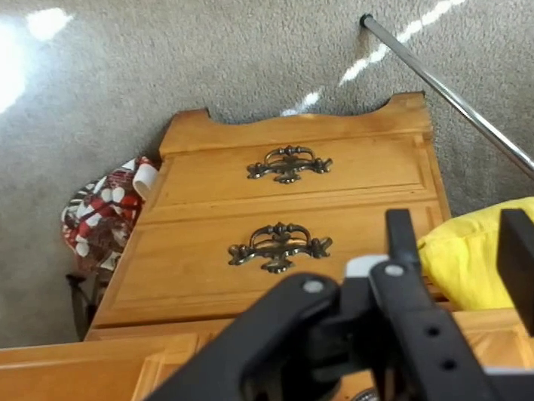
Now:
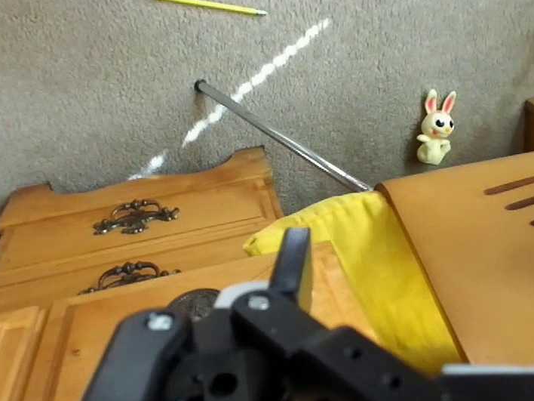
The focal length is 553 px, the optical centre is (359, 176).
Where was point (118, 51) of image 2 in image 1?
out of view
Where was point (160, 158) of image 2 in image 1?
[315, 94]
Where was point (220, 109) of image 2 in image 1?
[383, 49]
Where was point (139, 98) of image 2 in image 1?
[301, 31]
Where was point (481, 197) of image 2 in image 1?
out of view
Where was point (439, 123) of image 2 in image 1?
out of view
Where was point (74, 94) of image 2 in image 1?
[237, 21]
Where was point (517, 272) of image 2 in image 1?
out of view
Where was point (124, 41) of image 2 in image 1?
out of view
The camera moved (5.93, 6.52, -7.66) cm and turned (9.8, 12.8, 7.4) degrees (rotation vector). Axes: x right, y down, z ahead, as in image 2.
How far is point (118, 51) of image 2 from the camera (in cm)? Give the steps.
In image 1: out of view, so can't triangulate
Depth by eye ≈ 75.5 cm
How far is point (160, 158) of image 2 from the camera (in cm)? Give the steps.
In image 1: (315, 94)
Lens distortion: small
Corrected for the turn = (315, 94) rotated by (-9.8, -12.8, -7.4) degrees = (183, 203)
Parallax in y = 203 - 158 = 45 px
Pixels from centre = 203 - 176 = 27 px
Depth = (focal length · move down - pixels from centre · move ahead) / parallax = (553 · 6.52 - 27 · (-7.66)) / 45 = (3605.56 - (-206.82)) / 45 = 3812.38 / 45 = 84.7 cm
